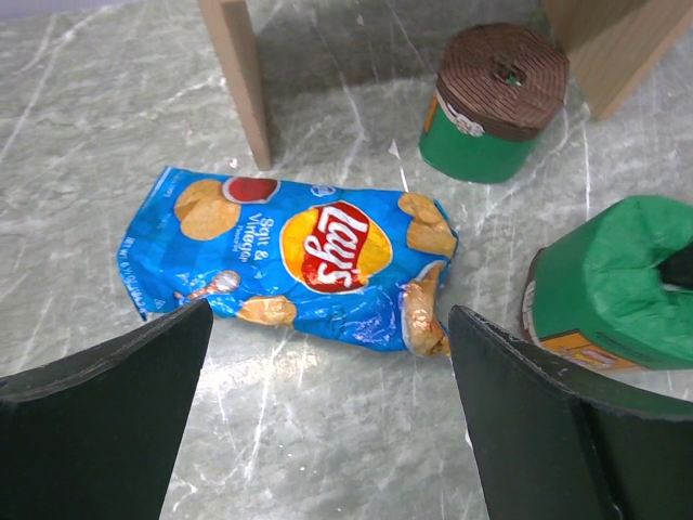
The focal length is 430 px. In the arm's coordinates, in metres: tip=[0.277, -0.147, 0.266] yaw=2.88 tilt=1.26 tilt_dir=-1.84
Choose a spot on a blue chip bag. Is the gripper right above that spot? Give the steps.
Blue chip bag: pixel (328, 262)
Where the gripper would land: (332, 385)
Offset right in the image ≈ -0.005 m
Offset up in the image ≈ 0.091 m
Image right, in the arm's axes = (cos(yaw), sin(yaw)) = (cos(2.88), sin(2.88)) = (-0.966, 0.259)
Image up, in the arm's axes = (-sin(yaw), cos(yaw)) = (-0.259, -0.966)
Move = offset right × image right + offset up × image up = -0.005 × (-0.966, 0.259) + 0.091 × (-0.259, -0.966) = (-0.019, -0.089) m
Target = tip + move = (0.277, -0.147) + (-0.019, -0.089) = (0.258, -0.236) m
Distance to move = √((-0.019)² + (-0.089)²) = 0.091 m
Lined up (within 0.02 m)? 0.091 ≥ 0.02, so no
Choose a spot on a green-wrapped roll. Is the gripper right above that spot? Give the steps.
Green-wrapped roll: pixel (600, 308)
Where the gripper would land: (332, 385)
Offset right in the image ≈ 0.167 m
Offset up in the image ≈ 0.033 m
Image right, in the arm's axes = (cos(yaw), sin(yaw)) = (cos(2.88), sin(2.88)) = (-0.966, 0.259)
Image up, in the arm's axes = (-sin(yaw), cos(yaw)) = (-0.259, -0.966)
Move = offset right × image right + offset up × image up = 0.167 × (-0.966, 0.259) + 0.033 × (-0.259, -0.966) = (-0.170, 0.011) m
Target = tip + move = (0.277, -0.147) + (-0.170, 0.011) = (0.107, -0.136) m
Distance to move = √((-0.170)² + 0.011²) = 0.170 m
Lined up (within 0.02 m)? 0.170 ≥ 0.02, so no
